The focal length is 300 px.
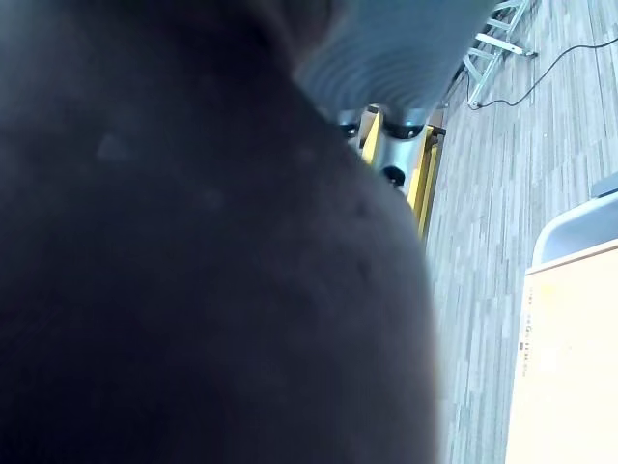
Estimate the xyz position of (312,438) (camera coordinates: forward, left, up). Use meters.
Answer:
(0.065, -0.004, -0.040)

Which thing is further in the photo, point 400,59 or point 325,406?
point 400,59

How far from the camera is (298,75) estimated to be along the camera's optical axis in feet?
0.27

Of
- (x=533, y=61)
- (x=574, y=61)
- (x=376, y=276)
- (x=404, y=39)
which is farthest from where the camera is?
(x=533, y=61)

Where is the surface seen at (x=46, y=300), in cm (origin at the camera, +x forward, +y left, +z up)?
(3.9, 3.2, -0.7)

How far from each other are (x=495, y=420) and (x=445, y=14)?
1.22 metres

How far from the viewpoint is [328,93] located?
10.4cm

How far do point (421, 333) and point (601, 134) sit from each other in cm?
125.3

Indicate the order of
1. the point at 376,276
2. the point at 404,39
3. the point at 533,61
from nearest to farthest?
the point at 376,276
the point at 404,39
the point at 533,61

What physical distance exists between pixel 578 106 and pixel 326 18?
1381 mm

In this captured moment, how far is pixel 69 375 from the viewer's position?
37mm

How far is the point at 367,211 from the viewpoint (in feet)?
0.23

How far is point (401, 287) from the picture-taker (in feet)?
0.23

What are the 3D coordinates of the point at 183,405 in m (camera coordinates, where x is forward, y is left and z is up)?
(0.041, 0.015, -0.021)

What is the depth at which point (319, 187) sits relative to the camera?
68 millimetres

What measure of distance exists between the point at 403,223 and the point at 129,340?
7.3 cm

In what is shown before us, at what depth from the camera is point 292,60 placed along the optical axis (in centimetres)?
7.2

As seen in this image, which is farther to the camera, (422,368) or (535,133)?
(535,133)

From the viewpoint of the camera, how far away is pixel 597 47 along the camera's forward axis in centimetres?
97.4

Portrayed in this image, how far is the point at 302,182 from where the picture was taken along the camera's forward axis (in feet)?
0.21

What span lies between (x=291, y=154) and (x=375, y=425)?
55 mm

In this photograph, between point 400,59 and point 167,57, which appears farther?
point 400,59

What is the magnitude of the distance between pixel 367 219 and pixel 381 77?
58 millimetres
